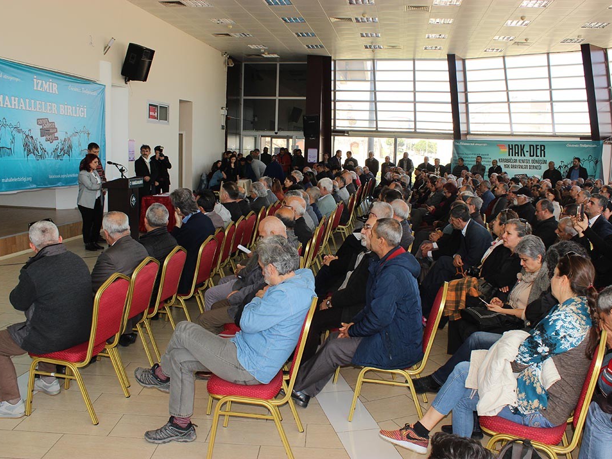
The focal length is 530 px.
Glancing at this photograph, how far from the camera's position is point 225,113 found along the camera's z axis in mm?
17811

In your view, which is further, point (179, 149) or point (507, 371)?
point (179, 149)

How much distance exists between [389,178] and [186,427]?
30.7 feet

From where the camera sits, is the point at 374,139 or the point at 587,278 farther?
the point at 374,139

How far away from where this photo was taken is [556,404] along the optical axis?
7.91 feet

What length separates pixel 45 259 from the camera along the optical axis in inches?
118

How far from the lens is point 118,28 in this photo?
36.9 ft

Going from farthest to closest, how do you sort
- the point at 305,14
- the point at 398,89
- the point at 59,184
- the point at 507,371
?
the point at 398,89 → the point at 305,14 → the point at 59,184 → the point at 507,371

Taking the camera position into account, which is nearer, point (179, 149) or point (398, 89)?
point (179, 149)

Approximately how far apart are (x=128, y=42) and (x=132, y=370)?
31.5ft

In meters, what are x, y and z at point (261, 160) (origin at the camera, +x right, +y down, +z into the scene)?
(-1.43, -2.21, 17.15)

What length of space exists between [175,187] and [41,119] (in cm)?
657

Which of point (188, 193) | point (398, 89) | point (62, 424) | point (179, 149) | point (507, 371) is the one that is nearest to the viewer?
point (507, 371)

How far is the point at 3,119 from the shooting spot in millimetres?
7920

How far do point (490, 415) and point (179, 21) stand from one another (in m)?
12.9

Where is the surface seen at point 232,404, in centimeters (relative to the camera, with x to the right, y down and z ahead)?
(-48, 114, 349)

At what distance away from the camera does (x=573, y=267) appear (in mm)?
2618

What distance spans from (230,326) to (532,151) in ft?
50.0

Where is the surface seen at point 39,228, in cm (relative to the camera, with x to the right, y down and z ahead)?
(-152, 0, 310)

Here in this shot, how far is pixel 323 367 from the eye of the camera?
3364mm

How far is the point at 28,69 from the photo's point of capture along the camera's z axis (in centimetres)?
846

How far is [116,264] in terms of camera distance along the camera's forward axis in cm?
360

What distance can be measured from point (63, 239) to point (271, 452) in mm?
6852
